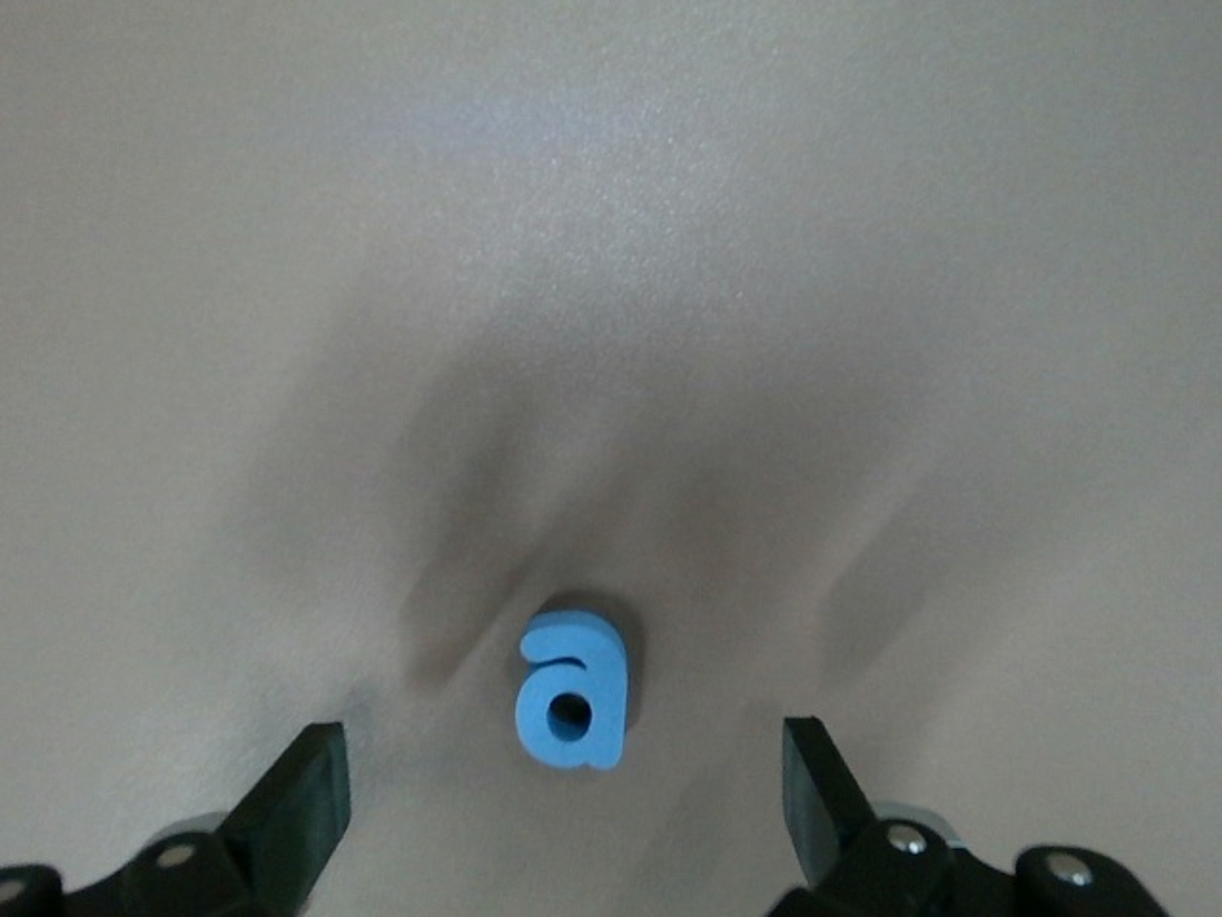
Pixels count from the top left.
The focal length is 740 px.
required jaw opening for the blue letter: 23mm
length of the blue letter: 35mm
